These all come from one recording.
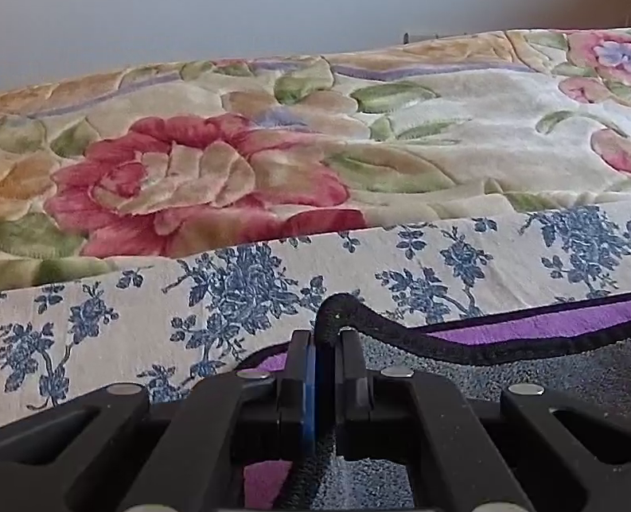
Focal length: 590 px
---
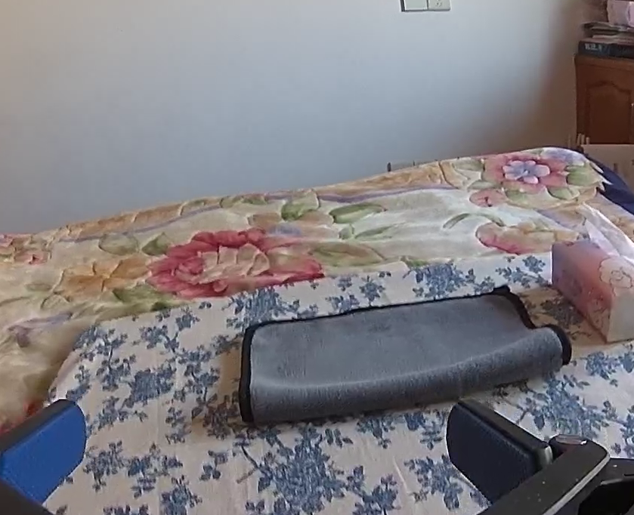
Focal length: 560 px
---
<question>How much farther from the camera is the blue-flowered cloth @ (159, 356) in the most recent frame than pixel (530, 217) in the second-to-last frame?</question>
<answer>7 in</answer>
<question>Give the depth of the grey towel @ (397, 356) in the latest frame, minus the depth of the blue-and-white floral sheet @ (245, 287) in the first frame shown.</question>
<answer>6 in</answer>
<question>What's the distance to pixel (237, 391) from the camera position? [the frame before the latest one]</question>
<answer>4 in</answer>
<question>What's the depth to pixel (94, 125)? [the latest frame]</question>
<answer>61 in</answer>
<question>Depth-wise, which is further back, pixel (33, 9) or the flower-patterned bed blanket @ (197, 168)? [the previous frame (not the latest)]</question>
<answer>pixel (33, 9)</answer>
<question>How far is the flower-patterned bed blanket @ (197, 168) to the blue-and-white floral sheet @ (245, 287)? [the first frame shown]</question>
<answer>8 in</answer>
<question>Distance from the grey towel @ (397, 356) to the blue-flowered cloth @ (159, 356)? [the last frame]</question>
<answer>9 in</answer>
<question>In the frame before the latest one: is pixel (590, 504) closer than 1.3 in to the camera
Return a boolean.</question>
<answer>false</answer>
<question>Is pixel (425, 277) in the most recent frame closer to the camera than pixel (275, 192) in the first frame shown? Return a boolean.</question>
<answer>false</answer>
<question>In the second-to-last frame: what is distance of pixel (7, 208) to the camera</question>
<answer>17 in</answer>
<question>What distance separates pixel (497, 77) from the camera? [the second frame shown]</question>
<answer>66 in</answer>
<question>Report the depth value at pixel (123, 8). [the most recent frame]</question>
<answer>57 in</answer>
